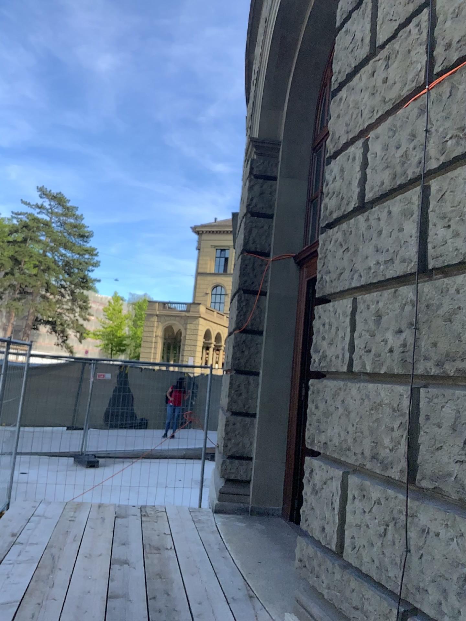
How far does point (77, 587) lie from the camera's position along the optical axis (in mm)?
3695

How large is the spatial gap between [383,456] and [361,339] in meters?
0.66

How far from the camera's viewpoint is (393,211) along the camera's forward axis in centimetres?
284

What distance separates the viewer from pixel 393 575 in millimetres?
2428

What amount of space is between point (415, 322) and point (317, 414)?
109 centimetres

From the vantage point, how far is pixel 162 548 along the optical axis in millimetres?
4590

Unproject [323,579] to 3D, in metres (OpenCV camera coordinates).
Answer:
(0.52, 1.59, 2.99)

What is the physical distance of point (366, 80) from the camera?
331 centimetres

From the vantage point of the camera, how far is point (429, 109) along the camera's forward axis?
2.64m

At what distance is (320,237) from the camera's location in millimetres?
3598

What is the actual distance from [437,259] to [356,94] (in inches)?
59.8

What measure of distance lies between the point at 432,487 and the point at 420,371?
516mm

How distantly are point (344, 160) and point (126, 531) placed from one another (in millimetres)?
3897

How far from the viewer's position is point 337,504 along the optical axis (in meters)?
2.96

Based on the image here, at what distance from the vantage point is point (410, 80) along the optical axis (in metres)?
2.87

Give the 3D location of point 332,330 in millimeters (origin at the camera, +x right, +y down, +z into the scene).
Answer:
(636, 166, 3297)

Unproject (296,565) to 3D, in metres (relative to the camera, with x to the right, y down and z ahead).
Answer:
(0.41, 1.69, 3.36)
